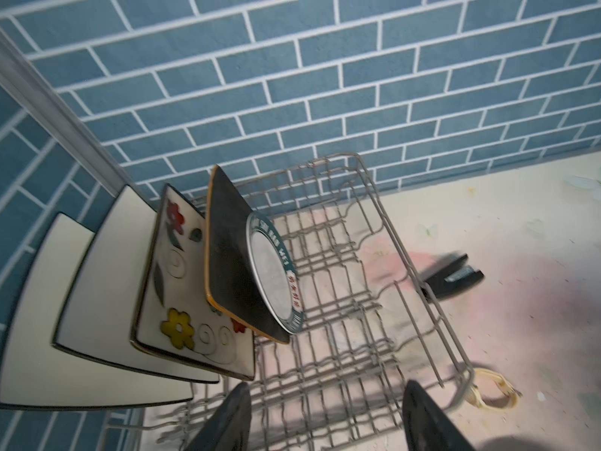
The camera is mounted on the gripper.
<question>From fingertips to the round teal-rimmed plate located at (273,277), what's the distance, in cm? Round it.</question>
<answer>Around 30 centimeters</answer>
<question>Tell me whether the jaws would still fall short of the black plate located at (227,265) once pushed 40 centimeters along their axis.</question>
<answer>No</answer>
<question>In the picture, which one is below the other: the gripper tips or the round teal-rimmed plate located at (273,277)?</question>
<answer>The gripper tips</answer>
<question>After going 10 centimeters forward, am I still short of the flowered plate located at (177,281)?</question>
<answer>Yes</answer>
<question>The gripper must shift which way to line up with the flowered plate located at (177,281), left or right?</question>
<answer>Left</answer>
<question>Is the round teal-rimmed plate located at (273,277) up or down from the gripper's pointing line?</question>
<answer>Down</answer>
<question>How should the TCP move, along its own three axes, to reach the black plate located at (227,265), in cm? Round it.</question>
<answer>12 centimeters left, 7 centimeters down, 20 centimeters forward</answer>
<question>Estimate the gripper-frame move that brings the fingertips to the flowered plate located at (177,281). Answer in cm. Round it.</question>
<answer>18 centimeters left, 9 centimeters down, 19 centimeters forward</answer>
